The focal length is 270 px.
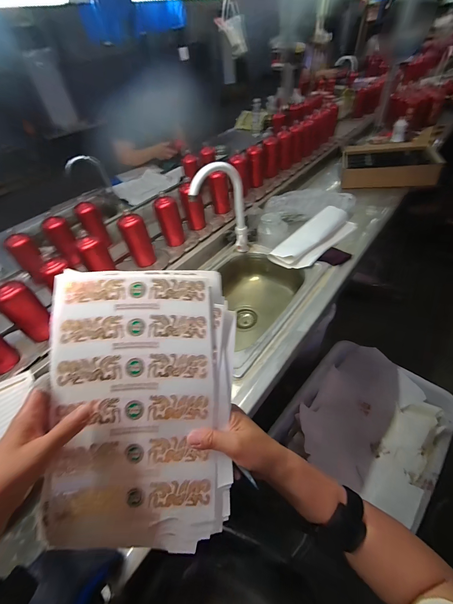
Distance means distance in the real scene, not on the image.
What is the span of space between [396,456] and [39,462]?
40.28 inches

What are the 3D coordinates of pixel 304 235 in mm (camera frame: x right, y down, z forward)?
(272, -231, 926)

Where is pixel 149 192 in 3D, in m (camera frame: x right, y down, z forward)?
(-0.441, -0.626, 1.520)

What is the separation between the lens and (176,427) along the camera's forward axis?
0.318 metres

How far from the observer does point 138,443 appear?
30.9cm

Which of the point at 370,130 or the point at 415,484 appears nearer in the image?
the point at 415,484

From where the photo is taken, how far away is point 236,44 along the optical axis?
1367mm

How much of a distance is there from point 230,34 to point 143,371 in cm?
182.2

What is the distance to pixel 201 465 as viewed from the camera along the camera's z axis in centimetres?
31.8

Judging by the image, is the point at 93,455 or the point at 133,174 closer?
the point at 93,455

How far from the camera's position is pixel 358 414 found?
1.025 meters

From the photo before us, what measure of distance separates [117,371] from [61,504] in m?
0.156

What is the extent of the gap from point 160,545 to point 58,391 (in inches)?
8.43

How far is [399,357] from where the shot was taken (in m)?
1.693

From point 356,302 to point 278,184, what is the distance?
83.0cm

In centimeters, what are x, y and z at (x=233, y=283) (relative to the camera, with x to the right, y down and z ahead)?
(2.6, -6.9, 98.4)

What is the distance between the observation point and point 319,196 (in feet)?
3.473

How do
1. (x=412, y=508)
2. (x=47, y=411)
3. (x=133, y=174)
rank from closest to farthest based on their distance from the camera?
(x=47, y=411), (x=412, y=508), (x=133, y=174)

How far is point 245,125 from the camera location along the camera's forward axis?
2.223 metres

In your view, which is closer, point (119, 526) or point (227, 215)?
point (119, 526)

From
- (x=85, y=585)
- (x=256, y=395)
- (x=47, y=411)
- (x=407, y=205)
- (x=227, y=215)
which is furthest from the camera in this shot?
(x=407, y=205)

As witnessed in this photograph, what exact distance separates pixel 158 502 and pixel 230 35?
194.6cm

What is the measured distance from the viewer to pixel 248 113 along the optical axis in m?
2.180
